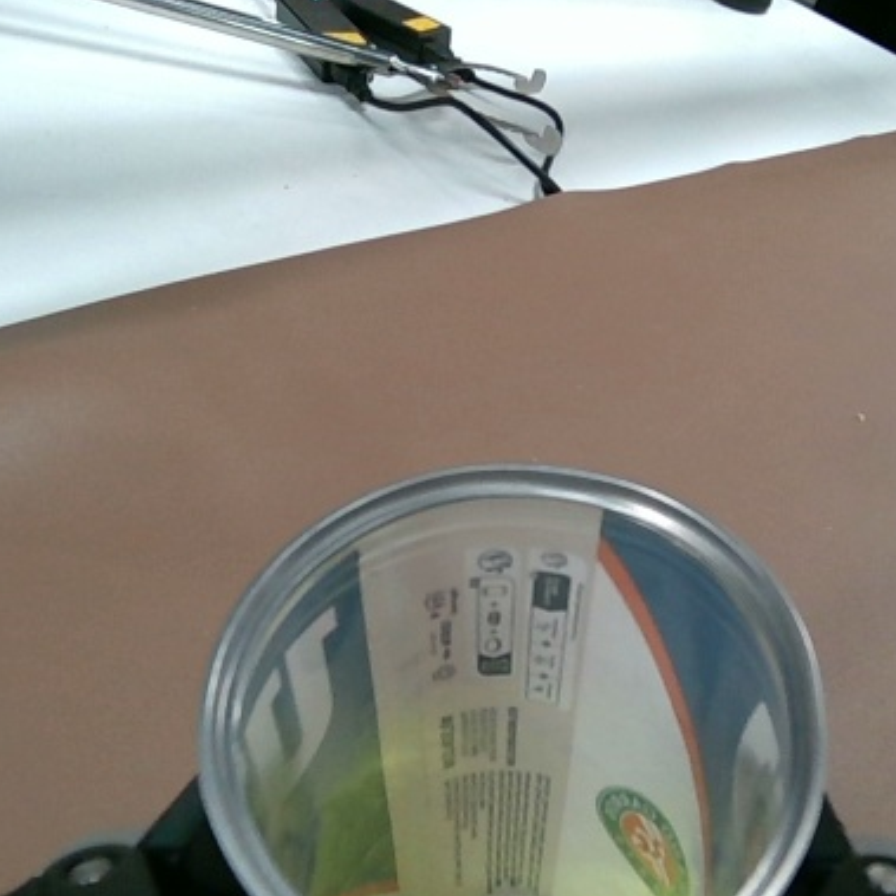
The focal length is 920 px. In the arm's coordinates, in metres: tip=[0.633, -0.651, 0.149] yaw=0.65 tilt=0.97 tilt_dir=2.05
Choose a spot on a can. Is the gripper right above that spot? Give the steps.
Can: at (511, 689)
Going straight down, the gripper lands at: (506, 827)
Gap right in the picture ≈ -0.005 m
Gap up in the picture ≈ 0.010 m
Picture right, in the arm's axes = (cos(yaw), sin(yaw)) = (cos(0.65), sin(0.65)) = (0.796, 0.605)
Picture up, in the arm's axes = (-sin(yaw), cos(yaw)) = (-0.605, 0.796)
Move = gap right × picture right + gap up × picture up = -0.005 × (0.796, 0.605) + 0.010 × (-0.605, 0.796) = (-0.010, 0.005) m
New position = tip + move = (0.633, -0.651) + (-0.010, 0.005) = (0.623, -0.646) m
Length of the move = √((-0.010)² + 0.005²) = 0.011 m
Lined up (within 0.02 m)? 0.011 < 0.02, so yes
